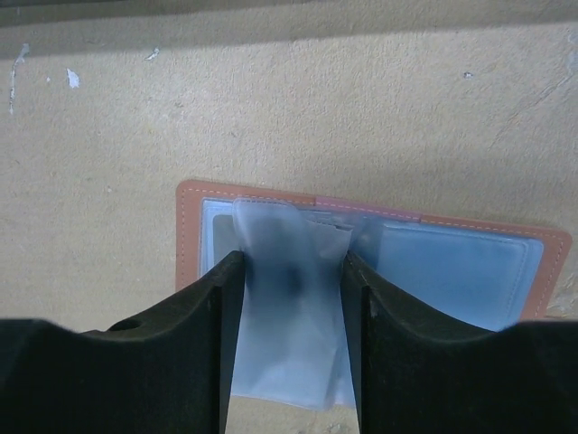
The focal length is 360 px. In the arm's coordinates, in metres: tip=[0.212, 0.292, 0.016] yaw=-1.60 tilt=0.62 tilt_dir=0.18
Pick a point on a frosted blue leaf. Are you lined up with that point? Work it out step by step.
Frosted blue leaf: at (289, 362)
Where the gripper would land if it went straight down: (292, 259)
Offset right in the image ≈ -0.002 m
Offset up in the image ≈ -0.054 m
Image right, in the arm's axes = (cos(yaw), sin(yaw)) = (cos(-1.60), sin(-1.60)) = (-0.029, -1.000)
Image up, in the arm's axes = (-sin(yaw), cos(yaw)) = (1.000, -0.029)
Move = offset right × image right + offset up × image up = -0.002 × (-0.029, -1.000) + (-0.054) × (1.000, -0.029) = (-0.054, 0.004) m
New position = tip + move = (0.212, 0.292) + (-0.054, 0.004) = (0.158, 0.296) m
Distance to move = √((-0.054)² + 0.004²) = 0.054 m
Lined up (within 0.02 m)? 0.054 ≥ 0.02, so no
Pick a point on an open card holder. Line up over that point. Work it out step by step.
Open card holder: at (188, 235)
Where the gripper would land if it went straight down: (292, 259)
Offset right in the image ≈ -0.048 m
Offset up in the image ≈ 0.007 m
Image right, in the arm's axes = (cos(yaw), sin(yaw)) = (cos(-1.60), sin(-1.60)) = (-0.029, -1.000)
Image up, in the arm's axes = (-sin(yaw), cos(yaw)) = (1.000, -0.029)
Move = offset right × image right + offset up × image up = -0.048 × (-0.029, -1.000) + 0.007 × (1.000, -0.029) = (0.008, 0.048) m
New position = tip + move = (0.212, 0.292) + (0.008, 0.048) = (0.220, 0.340) m
Distance to move = √(0.008² + 0.048²) = 0.049 m
Lined up to begin with (within 0.02 m)? 0.049 ≥ 0.02, so no
